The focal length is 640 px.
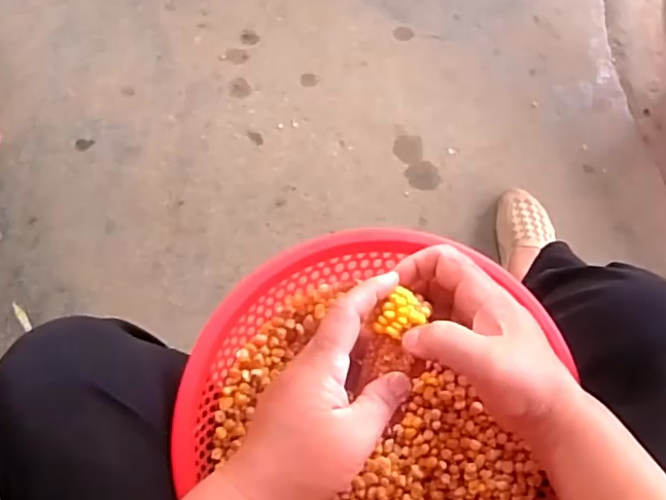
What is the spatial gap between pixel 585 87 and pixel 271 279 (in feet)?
2.790

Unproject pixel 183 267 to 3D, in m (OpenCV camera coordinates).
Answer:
(-0.207, 0.023, 0.865)

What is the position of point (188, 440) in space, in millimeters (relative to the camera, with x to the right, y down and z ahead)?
(-97, 127, 406)

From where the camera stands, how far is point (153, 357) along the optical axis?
0.440m

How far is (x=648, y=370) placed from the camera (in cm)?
40.4

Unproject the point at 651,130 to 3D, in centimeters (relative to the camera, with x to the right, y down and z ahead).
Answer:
(60.1, -23.3, 107.8)

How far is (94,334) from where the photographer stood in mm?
419

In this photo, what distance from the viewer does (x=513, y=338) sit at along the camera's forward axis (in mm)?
366

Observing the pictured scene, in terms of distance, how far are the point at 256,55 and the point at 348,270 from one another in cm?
61.1

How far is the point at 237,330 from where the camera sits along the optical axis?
0.456 metres

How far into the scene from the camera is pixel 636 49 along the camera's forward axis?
1114 mm

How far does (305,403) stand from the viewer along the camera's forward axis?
1.153 feet

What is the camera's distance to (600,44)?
3.638 ft

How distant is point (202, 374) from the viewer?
0.414 meters

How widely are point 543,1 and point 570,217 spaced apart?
1.488 ft
